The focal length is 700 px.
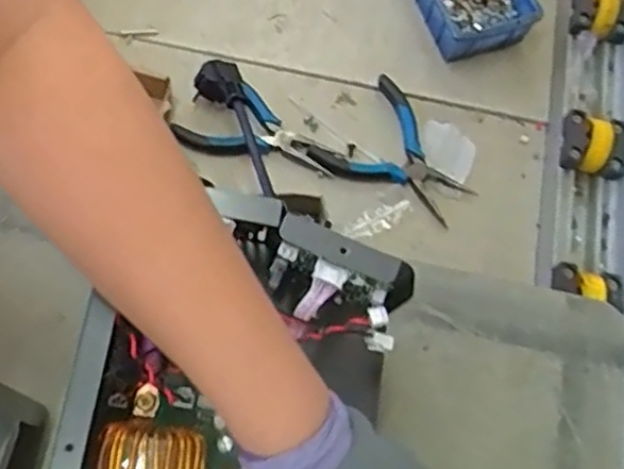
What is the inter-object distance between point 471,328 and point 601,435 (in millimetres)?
117

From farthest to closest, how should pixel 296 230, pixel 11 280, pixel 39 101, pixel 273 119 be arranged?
1. pixel 273 119
2. pixel 11 280
3. pixel 296 230
4. pixel 39 101

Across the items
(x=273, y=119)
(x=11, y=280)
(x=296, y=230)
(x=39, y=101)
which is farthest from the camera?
(x=273, y=119)

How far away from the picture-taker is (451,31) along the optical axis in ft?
2.152

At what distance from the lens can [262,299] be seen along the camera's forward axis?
32.6 centimetres

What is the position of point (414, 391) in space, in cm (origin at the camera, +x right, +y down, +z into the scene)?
(7.5, 11.5, 52.3)

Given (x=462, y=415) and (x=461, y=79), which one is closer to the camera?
(x=462, y=415)

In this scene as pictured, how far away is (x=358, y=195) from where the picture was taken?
0.647 metres

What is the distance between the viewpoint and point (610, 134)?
63.3 centimetres

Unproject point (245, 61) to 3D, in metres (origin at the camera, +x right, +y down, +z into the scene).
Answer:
(-0.065, -0.169, 0.672)

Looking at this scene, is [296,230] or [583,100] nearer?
[296,230]

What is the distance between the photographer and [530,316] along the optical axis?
0.548 m

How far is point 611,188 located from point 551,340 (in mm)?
174

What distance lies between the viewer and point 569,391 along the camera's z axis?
537 millimetres

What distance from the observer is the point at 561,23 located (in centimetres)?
69.8

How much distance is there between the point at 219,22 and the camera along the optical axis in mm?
684

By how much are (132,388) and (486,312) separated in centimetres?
27.9

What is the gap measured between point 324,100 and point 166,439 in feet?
1.335

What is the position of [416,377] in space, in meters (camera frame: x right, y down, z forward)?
(0.077, 0.105, 0.528)

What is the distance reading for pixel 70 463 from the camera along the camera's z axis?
0.328 m

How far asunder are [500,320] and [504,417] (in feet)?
0.234
